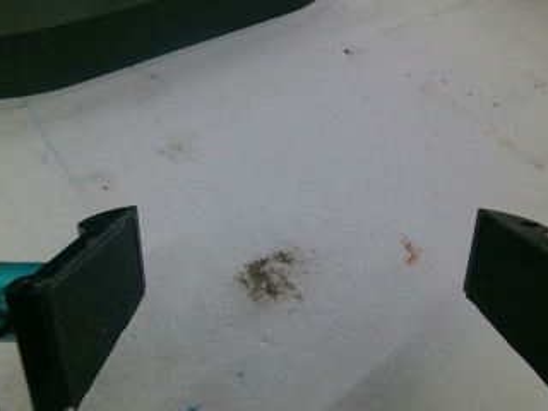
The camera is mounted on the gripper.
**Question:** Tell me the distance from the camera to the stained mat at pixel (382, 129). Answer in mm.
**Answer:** about 188 mm

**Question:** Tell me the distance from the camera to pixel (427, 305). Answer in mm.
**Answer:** about 134 mm

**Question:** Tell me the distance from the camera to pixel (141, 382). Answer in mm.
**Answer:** about 110 mm

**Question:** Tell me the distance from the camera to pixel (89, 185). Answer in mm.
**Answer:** about 151 mm

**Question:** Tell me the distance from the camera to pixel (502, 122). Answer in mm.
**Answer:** about 201 mm

